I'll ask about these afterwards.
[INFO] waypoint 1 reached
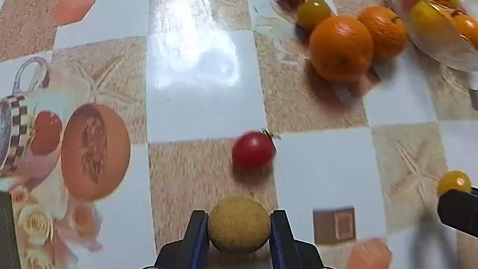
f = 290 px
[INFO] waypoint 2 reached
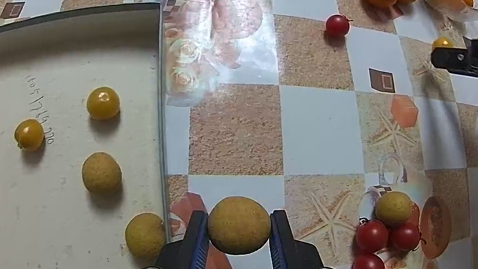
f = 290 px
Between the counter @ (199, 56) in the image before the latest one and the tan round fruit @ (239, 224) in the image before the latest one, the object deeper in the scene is the counter.
